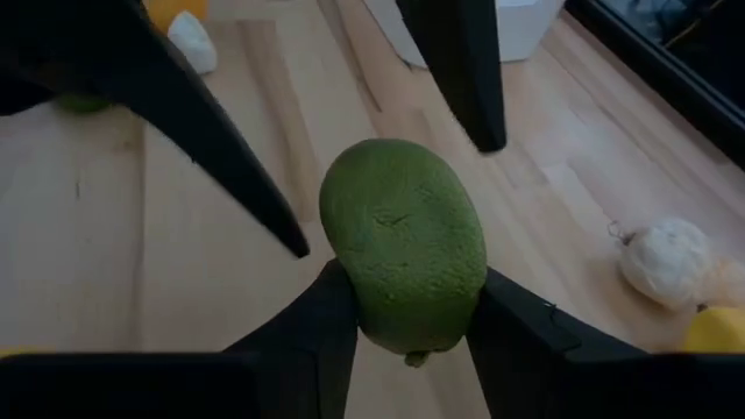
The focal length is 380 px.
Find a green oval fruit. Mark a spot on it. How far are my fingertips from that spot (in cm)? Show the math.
Where the fingertips would meet: pixel (413, 276), depth ≈ 10.9 cm
Green oval fruit: pixel (399, 219), depth ≈ 9.0 cm
Forward = object depth - fingertip depth = 9.0 - 10.9 = -1.9 cm
Right of the fingertips ≈ -0.5 cm
Down from the fingertips ≈ -1.7 cm
Straight-line distance = √(forward² + right² + down²) = √((-1.9)² + (-0.5)² + (-1.7)²) = 2.6 cm
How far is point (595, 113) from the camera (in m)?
0.288
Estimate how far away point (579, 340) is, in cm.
6.2
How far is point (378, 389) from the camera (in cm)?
15.6
